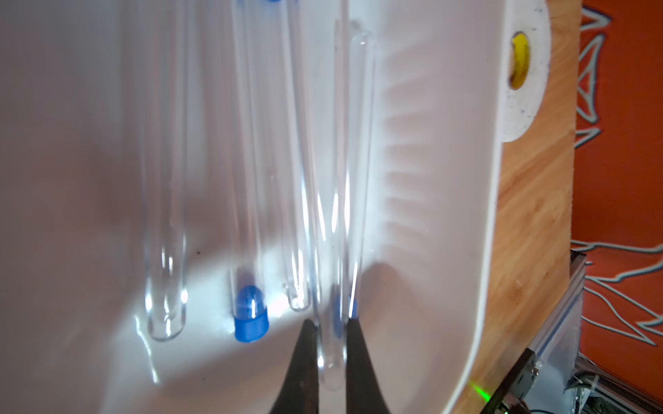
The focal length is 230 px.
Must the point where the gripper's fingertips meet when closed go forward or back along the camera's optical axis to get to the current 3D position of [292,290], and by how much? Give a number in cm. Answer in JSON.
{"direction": "forward", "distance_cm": 3.1}

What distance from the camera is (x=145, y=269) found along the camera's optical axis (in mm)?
95

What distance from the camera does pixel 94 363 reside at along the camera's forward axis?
9.3cm

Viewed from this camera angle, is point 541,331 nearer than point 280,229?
No

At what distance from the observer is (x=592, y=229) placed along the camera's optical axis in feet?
1.335

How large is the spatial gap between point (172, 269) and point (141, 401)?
5.8cm

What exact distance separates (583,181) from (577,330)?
0.306 meters

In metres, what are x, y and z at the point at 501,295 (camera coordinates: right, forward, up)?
(0.194, 0.271, -0.104)

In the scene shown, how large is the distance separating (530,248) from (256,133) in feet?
1.142

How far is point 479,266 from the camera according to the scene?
0.362 ft

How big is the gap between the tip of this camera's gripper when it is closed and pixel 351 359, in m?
0.024

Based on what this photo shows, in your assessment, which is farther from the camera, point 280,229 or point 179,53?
point 280,229

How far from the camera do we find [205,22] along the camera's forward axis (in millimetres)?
88

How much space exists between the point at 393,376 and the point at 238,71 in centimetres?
16.1

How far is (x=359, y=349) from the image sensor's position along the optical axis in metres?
0.077

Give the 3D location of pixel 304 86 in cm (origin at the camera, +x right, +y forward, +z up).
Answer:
(-1.5, 11.0, 5.1)

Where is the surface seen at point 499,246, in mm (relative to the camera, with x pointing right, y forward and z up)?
(177, 251, -47)

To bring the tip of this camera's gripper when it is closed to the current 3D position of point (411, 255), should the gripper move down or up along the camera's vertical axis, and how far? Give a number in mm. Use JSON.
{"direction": "up", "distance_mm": 19}

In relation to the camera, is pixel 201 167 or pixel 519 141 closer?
pixel 201 167

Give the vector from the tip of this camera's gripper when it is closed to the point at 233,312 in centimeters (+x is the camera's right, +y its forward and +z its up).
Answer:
(-4.9, 1.7, 0.0)

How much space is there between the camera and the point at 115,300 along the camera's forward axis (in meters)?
0.093

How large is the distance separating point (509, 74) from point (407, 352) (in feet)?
0.727

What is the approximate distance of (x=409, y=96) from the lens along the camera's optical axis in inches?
4.66

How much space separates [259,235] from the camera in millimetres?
113

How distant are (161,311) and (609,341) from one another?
0.758 metres

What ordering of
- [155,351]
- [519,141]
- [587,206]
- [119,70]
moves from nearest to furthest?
[119,70]
[155,351]
[519,141]
[587,206]

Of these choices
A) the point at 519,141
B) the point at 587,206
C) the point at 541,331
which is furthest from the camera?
the point at 587,206
